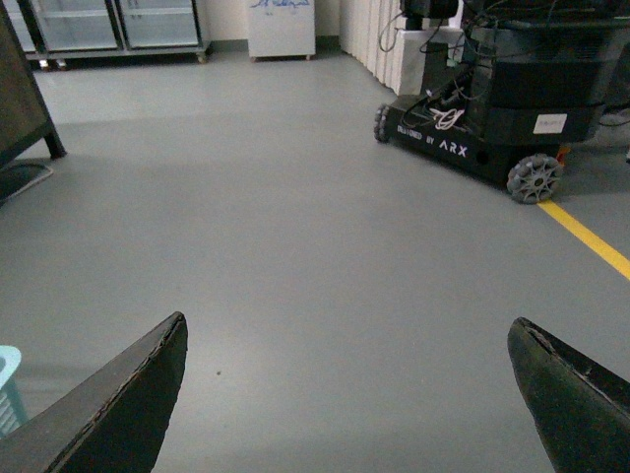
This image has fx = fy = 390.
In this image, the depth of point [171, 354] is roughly 0.089 m.
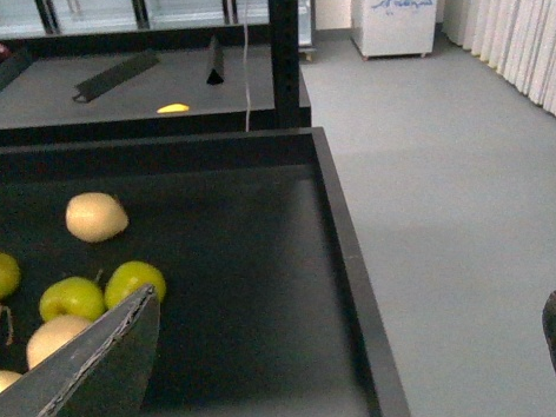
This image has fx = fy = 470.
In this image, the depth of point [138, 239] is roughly 0.783 m.
